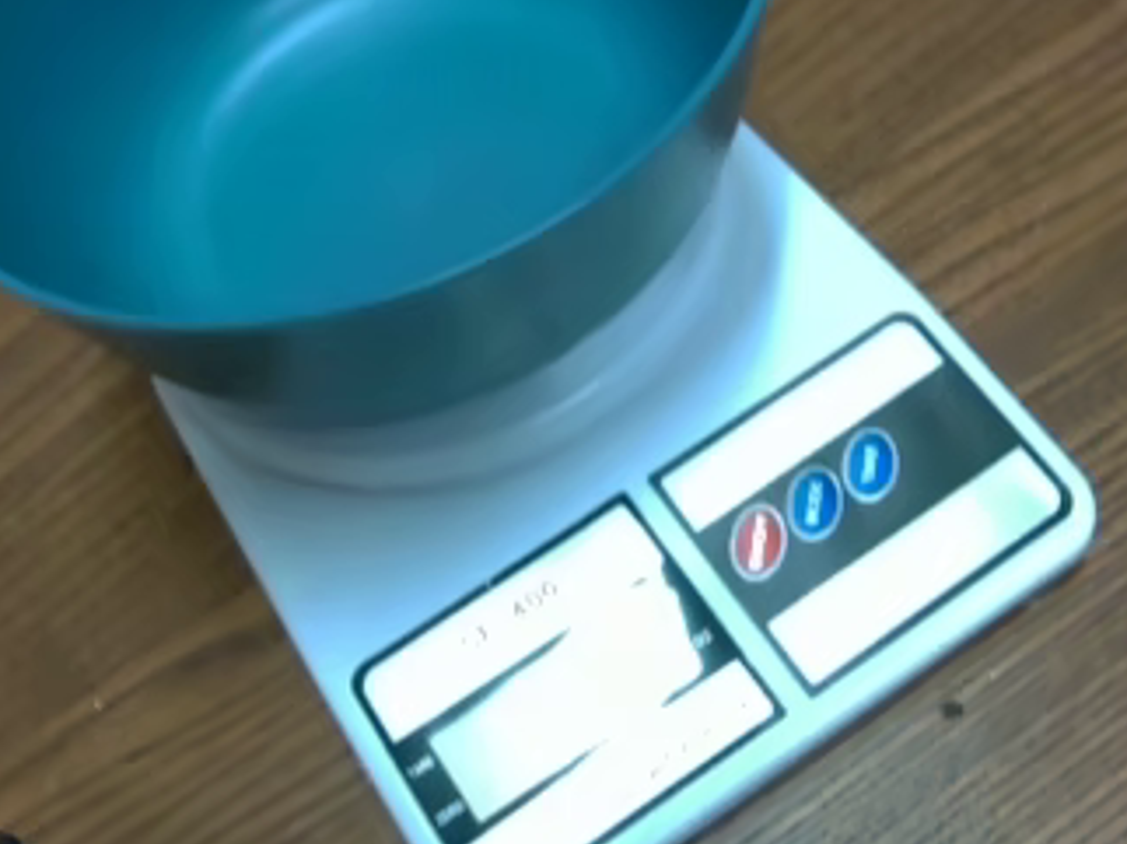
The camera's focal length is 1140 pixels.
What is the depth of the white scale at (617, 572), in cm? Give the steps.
True size: about 15.2 cm
Edges: (318, 682), (939, 316)
Apparent size = sqrt((939 - 318)^2 + (682 - 316)^2) = 721 px
Depth = focal length * true size / apparent size = 1140 * 15.2 / 721 = 24.0 cm
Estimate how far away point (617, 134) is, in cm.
25.7
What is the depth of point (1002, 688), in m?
0.231
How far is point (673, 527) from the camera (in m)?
0.234
